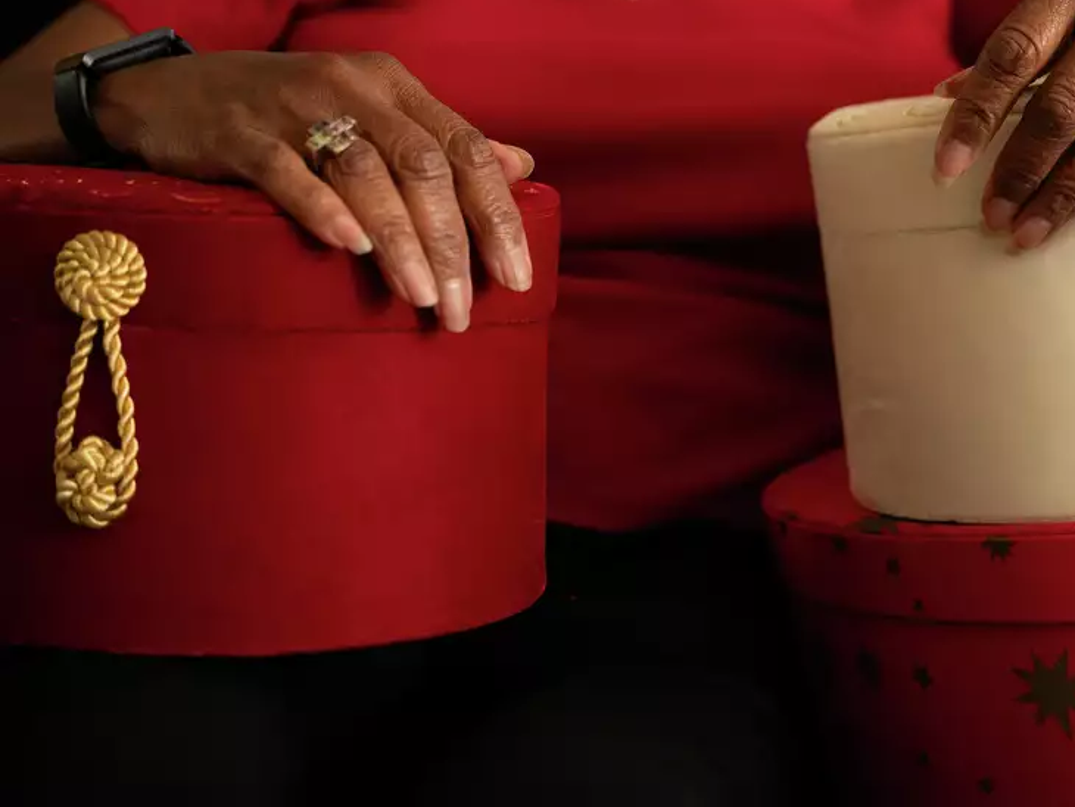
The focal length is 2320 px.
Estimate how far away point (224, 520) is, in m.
0.884
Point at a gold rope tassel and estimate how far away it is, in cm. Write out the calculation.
Pixel: (102, 308)
Edges: (93, 526), (102, 231)
Span in the image = √((102 − 93)² + (526 − 231)²) = 295 px
Real span ≈ 11.0 cm
Depth = focal length × real span ÷ span in the image = 2320 × 11.0 ÷ 295 = 86.5 cm
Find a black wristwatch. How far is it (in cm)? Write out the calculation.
Pixel: (89, 77)
Edges: (64, 136), (158, 28)
Span in the image = √((158 − 64)² + (136 − 28)²) = 143 px
Real span ≈ 6.2 cm
Depth = focal length × real span ÷ span in the image = 2320 × 6.2 ÷ 143 = 100.6 cm
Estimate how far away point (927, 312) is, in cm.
95.6
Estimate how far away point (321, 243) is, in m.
0.885
